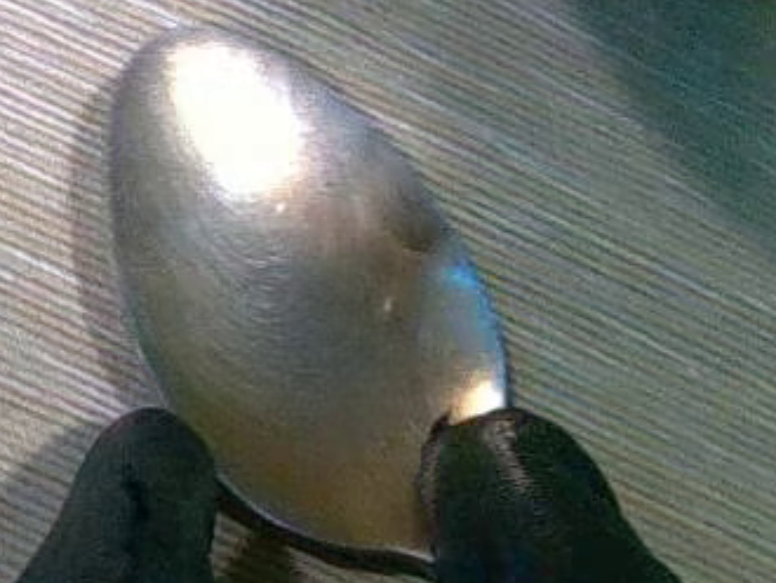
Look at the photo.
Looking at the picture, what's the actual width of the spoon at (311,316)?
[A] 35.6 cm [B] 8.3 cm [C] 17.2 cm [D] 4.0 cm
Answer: D
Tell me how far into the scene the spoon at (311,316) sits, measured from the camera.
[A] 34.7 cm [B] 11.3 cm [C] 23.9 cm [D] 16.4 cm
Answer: B
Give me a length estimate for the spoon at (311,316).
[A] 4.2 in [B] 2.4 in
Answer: B
